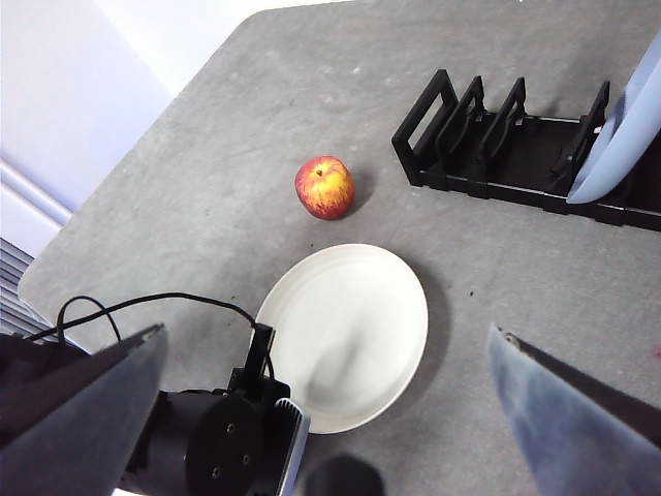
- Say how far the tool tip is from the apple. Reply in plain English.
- About 43.1 centimeters.
